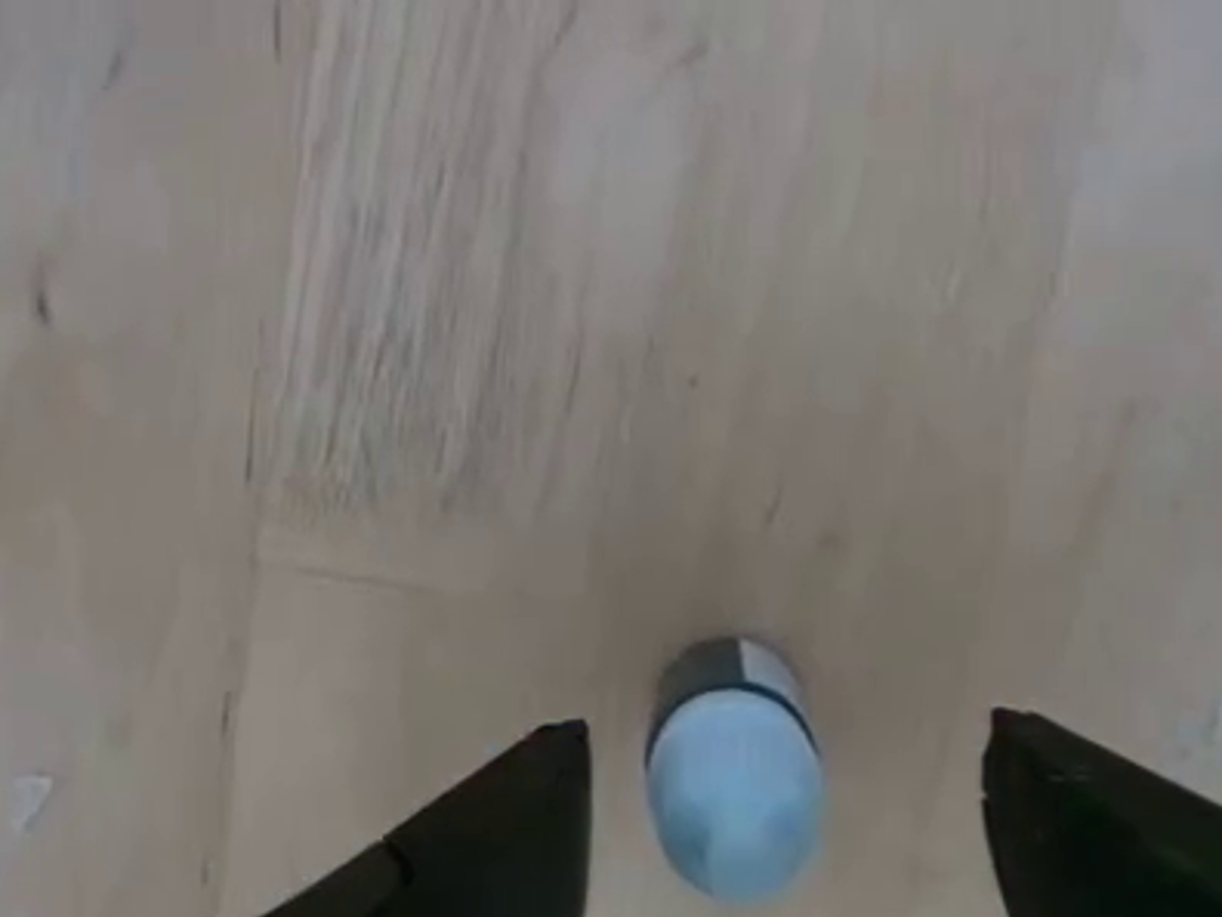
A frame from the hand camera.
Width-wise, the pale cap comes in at 16 mm.
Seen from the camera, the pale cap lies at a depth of 91 mm.
